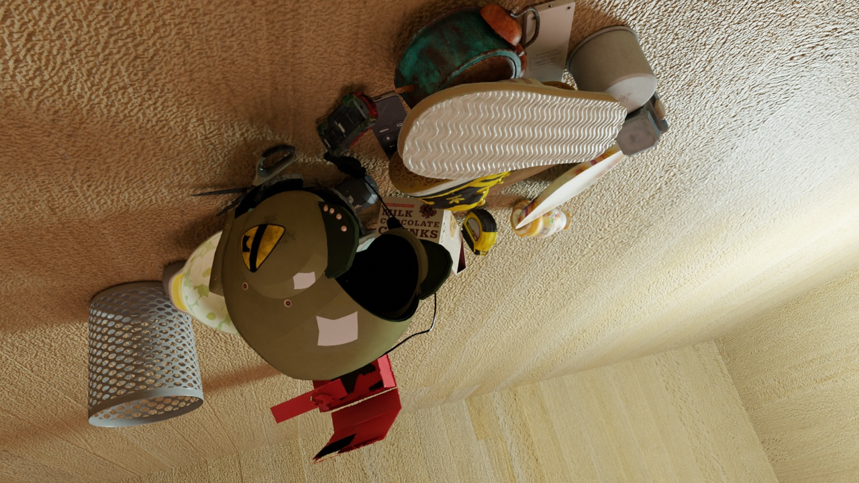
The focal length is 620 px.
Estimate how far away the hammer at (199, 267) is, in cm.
95.9
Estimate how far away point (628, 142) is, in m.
0.81
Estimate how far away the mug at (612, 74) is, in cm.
70.9
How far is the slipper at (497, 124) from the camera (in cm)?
62.6
